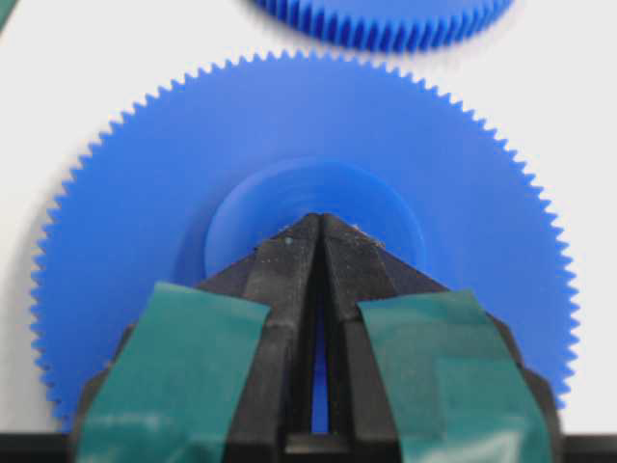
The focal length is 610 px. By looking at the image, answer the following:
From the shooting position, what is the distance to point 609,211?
0.607 feet

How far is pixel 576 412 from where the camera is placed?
161 mm

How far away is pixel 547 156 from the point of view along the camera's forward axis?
0.189 metres
